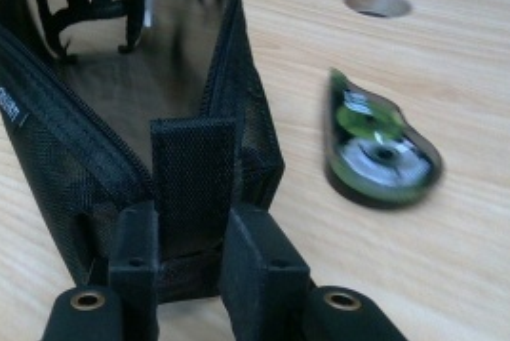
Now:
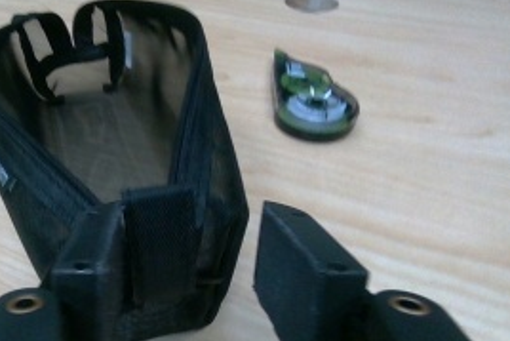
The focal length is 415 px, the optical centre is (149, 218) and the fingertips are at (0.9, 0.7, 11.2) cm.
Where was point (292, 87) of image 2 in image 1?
[353, 127]
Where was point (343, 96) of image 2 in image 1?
[422, 149]
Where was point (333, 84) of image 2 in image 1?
[408, 128]
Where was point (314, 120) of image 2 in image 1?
[381, 182]
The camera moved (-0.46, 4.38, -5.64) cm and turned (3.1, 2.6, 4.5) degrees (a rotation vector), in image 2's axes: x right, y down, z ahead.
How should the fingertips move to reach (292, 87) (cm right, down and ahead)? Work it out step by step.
Match in image 1: (353, 127)
Lens distortion: small
Corrected for the turn = (353, 127) rotated by (-3.1, -2.6, -4.5) degrees = (321, 137)
Parallax in y = 137 − 87 = 50 px
Pixels from centre = 137 − 218 = -81 px
Depth = (focal length × move down − pixels from centre × move ahead) / parallax = (415 × 4.38 − (-81) × (-5.64)) / 50 = (1817.7 − 456.84) / 50 = 1360.86 / 50 = 27.2 cm
Right of the camera = (x − centre x) × depth / focal length = (292 − 149) × 27.2 / 415 = 9.4 cm
Down from the camera = (y − centre y) × depth / focal length = (87 − 218) × 27.2 / 415 = -8.6 cm
Offset = (right, down, depth) − fingertips = (9.4, -8.6, 27.2) − (0.9, 0.7, 11.2) = (8.5, -9.3, 16.0) cm
If I closed now, would that point be between the fingertips? no
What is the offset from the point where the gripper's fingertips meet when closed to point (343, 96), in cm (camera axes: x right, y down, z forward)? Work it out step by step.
Match in image 1: (422, 149)
Lens distortion: small
Corrected for the turn = (422, 149) rotated by (-3.1, -2.6, -4.5) degrees = (389, 154)
Parallax in y = 154 − 96 = 58 px
Pixels from centre = 154 − 218 = -64 px
Depth = (focal length × move down − pixels from centre × move ahead) / parallax = (415 × 4.38 − (-64) × (-5.64)) / 58 = (1817.7 − 360.96) / 58 = 1456.74 / 58 = 25.1 cm
Right of the camera ≈ 11.9 cm
Down from the camera ≈ -7.5 cm
Offset = (right, down, depth) − fingertips = (11.9, -7.5, 25.1) − (0.9, 0.7, 11.2) = (11.0, -8.2, 13.9) cm
If I closed now, would that point be between the fingertips? no
